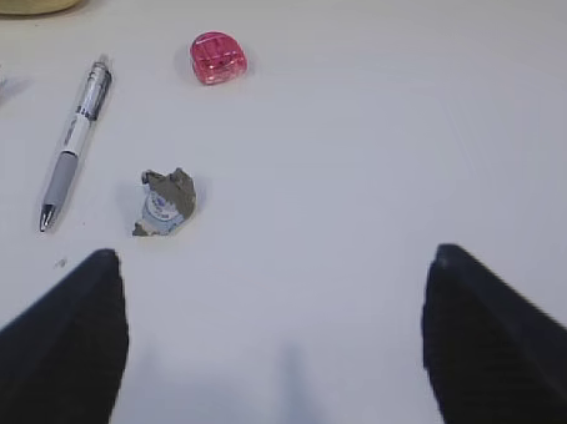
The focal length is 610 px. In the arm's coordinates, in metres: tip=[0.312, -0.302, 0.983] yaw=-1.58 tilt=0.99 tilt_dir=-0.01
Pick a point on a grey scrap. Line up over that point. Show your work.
Grey scrap: pixel (166, 200)
Going straight down, the gripper lands at: (267, 423)
Offset right in the picture ≈ -0.058 m
Offset up in the picture ≈ 0.119 m
Picture right, in the arm's axes = (cos(yaw), sin(yaw)) = (cos(-1.58), sin(-1.58)) = (-0.009, -1.000)
Picture up, in the arm's axes = (-sin(yaw), cos(yaw)) = (1.000, -0.009)
Move = offset right × picture right + offset up × picture up = -0.058 × (-0.009, -1.000) + 0.119 × (1.000, -0.009) = (0.120, 0.057) m
Target = tip + move = (0.312, -0.302) + (0.120, 0.057) = (0.432, -0.245) m
Distance to move = √(0.120² + 0.057²) = 0.133 m
Lined up already (within 0.02 m)? 0.133 ≥ 0.02, so no
